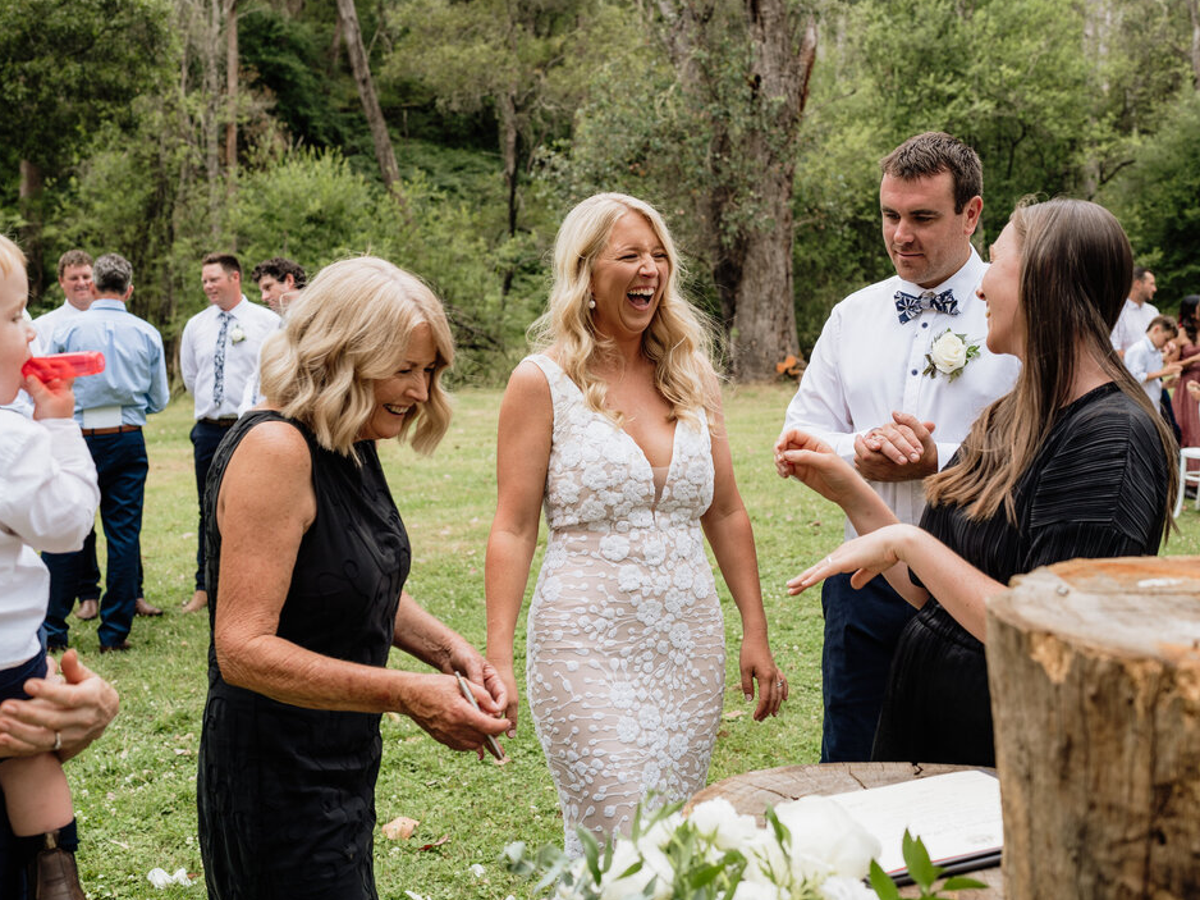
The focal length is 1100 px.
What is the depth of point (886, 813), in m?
1.797
